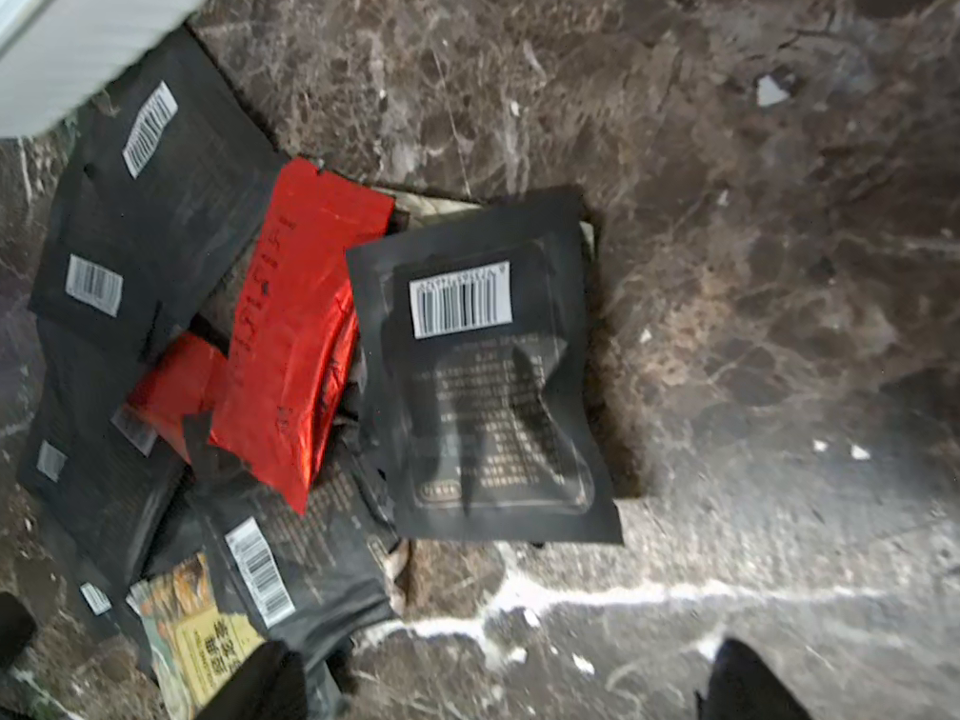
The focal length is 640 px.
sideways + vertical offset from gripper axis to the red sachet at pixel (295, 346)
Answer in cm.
6.8 centimetres to the left, then 2.3 centimetres down.
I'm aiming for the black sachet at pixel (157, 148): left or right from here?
Left.
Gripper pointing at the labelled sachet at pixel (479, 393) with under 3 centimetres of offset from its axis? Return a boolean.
True
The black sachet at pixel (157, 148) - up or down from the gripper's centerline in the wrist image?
Up.
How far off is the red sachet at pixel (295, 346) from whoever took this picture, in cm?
21.6 centimetres.
